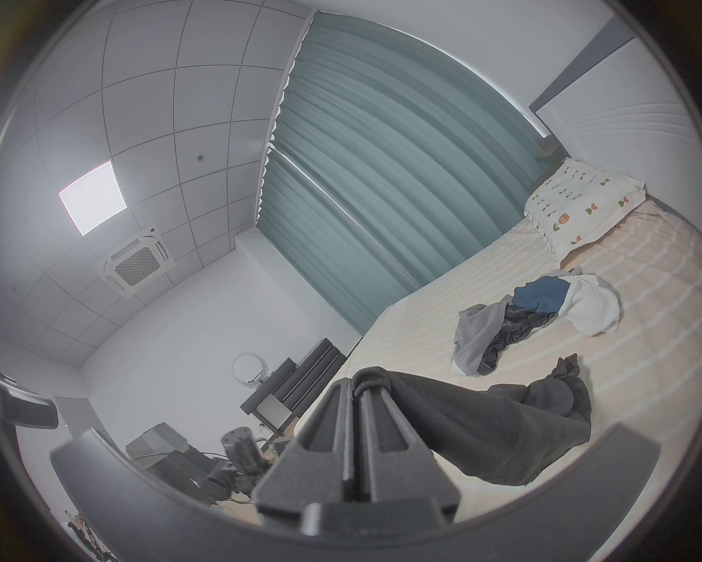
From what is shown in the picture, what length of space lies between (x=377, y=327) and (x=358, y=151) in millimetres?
1640

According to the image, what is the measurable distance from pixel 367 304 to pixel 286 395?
1.780 meters

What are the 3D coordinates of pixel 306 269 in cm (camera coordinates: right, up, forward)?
(-72.1, 19.0, 310.2)

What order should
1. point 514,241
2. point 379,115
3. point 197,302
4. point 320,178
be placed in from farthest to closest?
1. point 197,302
2. point 320,178
3. point 379,115
4. point 514,241

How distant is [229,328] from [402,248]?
113.25 inches

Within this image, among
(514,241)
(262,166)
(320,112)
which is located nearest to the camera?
(514,241)

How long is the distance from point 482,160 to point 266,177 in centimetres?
266.4

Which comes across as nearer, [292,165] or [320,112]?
[320,112]

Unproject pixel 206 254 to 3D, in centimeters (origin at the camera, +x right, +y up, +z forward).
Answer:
(-246.3, 45.2, 274.2)

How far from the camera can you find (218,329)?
265.1cm

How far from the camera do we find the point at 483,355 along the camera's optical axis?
45.9 cm

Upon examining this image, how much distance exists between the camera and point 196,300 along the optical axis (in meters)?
2.651

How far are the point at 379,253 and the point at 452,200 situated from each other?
947 millimetres

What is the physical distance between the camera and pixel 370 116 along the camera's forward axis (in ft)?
4.246

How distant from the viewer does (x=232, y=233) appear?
2940 mm

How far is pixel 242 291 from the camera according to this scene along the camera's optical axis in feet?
9.960

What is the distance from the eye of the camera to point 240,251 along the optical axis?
3.225m

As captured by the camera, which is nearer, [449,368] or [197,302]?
[449,368]

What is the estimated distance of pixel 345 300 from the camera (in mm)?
2969

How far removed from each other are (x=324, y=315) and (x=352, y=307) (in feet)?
1.790

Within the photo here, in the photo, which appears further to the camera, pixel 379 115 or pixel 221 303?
pixel 221 303

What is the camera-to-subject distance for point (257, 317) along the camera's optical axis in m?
2.976

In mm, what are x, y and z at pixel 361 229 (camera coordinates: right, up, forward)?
(119, 565, 2048)
